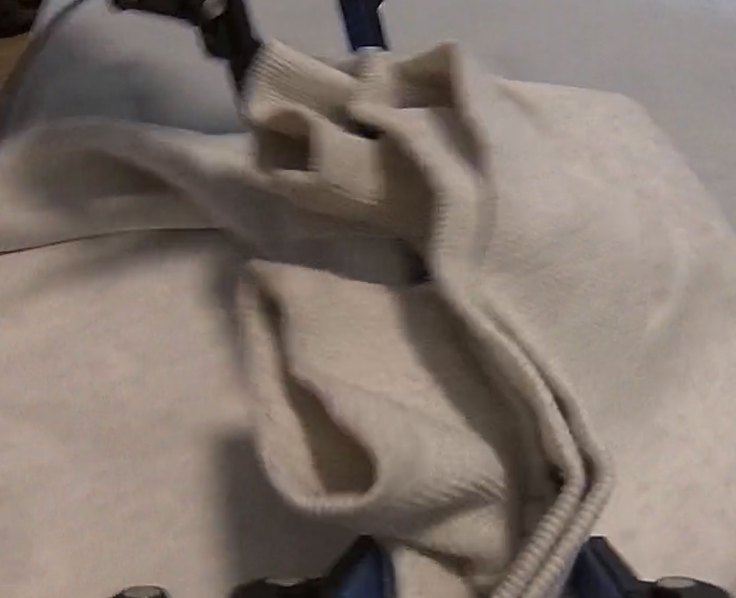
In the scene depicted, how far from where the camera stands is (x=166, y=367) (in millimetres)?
235

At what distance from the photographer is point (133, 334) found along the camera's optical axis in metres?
0.241

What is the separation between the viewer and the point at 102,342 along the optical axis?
0.779ft

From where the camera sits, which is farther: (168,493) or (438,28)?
(438,28)

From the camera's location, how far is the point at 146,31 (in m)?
0.389

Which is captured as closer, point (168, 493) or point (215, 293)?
point (168, 493)

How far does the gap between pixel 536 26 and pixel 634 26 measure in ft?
0.357

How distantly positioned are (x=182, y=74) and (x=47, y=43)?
0.383ft

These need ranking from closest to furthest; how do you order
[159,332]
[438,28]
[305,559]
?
[305,559], [159,332], [438,28]

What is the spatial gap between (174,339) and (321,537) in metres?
0.093

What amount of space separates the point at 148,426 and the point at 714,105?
1.443ft

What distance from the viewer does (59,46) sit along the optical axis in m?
0.376

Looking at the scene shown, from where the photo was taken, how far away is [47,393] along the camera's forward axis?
0.223 metres

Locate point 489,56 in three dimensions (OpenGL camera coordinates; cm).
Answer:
(7.4, 16.3, -41.0)

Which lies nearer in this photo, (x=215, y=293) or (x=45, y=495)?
(x=45, y=495)

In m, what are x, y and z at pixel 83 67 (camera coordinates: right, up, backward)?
(-0.179, 0.146, -0.362)

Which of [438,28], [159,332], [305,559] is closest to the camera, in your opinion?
[305,559]

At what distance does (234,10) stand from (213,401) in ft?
0.439

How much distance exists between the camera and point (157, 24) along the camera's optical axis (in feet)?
1.293

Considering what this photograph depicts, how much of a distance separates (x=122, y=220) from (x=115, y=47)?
18.1 centimetres

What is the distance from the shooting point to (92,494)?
0.667ft

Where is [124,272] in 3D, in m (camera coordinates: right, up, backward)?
(-0.100, 0.013, -0.256)

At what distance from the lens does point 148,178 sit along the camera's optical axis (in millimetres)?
259
